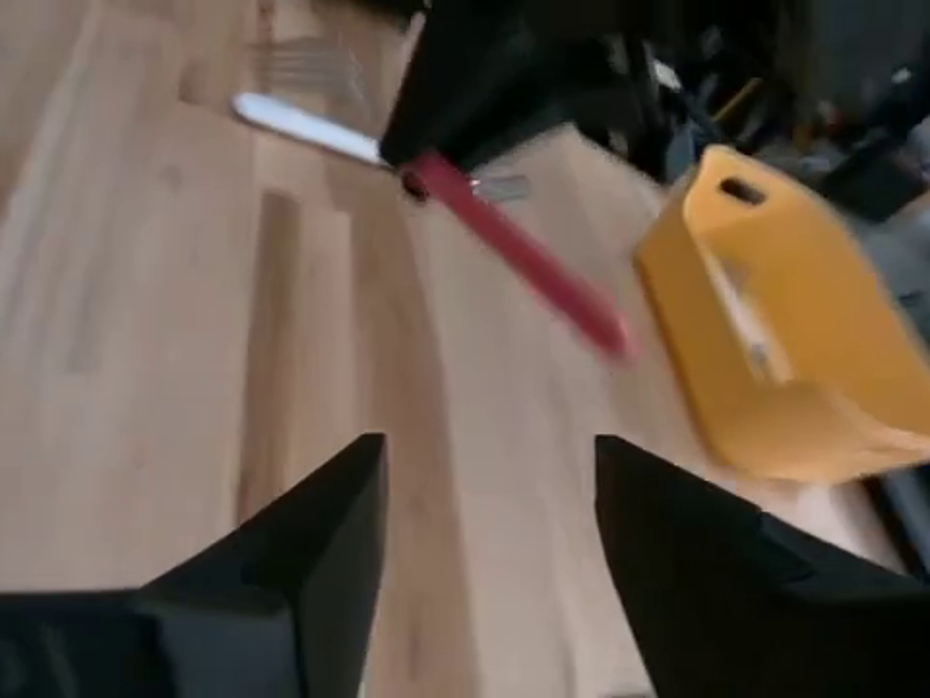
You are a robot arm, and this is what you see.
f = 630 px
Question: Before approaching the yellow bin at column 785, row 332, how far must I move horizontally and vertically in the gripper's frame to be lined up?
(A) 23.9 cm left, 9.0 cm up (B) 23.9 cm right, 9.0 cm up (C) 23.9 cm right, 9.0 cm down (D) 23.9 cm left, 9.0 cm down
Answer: C

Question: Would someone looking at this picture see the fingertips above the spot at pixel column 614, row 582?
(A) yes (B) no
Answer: A

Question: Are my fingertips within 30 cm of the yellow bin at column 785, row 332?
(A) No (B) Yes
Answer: A

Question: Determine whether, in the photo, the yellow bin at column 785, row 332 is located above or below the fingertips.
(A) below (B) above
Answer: B

